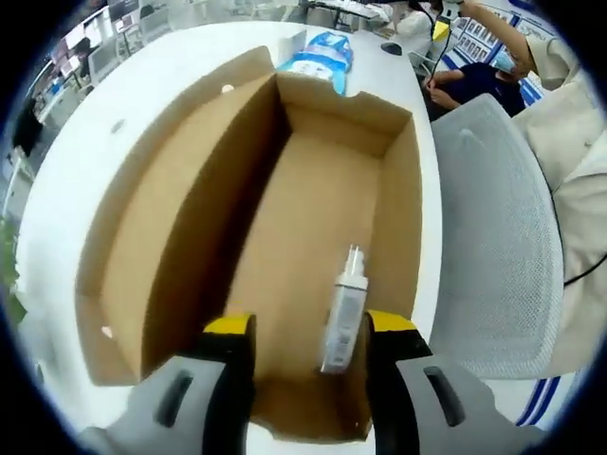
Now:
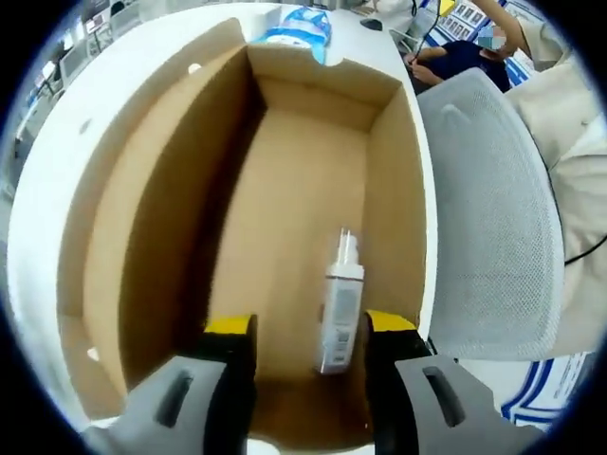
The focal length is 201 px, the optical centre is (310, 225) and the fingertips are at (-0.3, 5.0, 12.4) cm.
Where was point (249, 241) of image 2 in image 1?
[268, 251]
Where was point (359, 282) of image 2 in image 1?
[363, 291]
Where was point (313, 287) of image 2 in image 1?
[321, 294]
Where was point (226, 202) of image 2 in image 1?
[250, 217]
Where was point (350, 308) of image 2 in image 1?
[353, 314]
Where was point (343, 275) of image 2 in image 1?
[349, 284]
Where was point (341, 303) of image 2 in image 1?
[346, 309]
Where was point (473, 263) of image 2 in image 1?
[476, 283]
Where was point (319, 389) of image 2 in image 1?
[318, 388]
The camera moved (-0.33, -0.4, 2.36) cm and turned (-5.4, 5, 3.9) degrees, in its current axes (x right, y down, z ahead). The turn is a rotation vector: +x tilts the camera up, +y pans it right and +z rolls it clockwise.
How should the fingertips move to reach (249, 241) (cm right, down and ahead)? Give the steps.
Match in image 1: (268, 251)
Lens distortion: small
Corrected for the turn = (268, 251) rotated by (5.4, -5, -3.9) degrees = (251, 236)
Disparity in y = 236 − 241 = -5 px, too small to triangulate
Depth ≈ 16.3 cm
Right of the camera ≈ -5.1 cm
Down from the camera ≈ 1.3 cm
From the fingertips = (right, down, depth) − fingertips = (-5.1, 1.3, 16.3) − (-0.3, 5.0, 12.4) = (-4.8, -3.7, 3.9) cm
Between the fingers? no
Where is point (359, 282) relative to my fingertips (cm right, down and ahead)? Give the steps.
Match in image 1: (363, 291)
Lens distortion: too large to triangulate
Depth ≈ 14.6 cm
Right of the camera ≈ 3.8 cm
Down from the camera ≈ 4.3 cm
From the fingertips = (right, down, depth) − fingertips = (3.8, 4.3, 14.6) − (-0.3, 5.0, 12.4) = (4.1, -0.7, 2.2) cm
Between the fingers? no
